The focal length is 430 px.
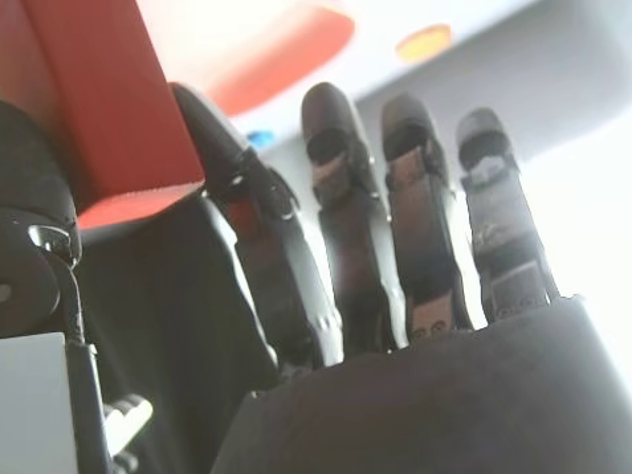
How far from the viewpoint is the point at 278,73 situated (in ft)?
0.945

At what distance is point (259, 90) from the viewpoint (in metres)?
0.301

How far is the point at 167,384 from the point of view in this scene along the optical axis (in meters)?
0.762

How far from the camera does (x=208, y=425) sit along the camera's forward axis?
768 mm
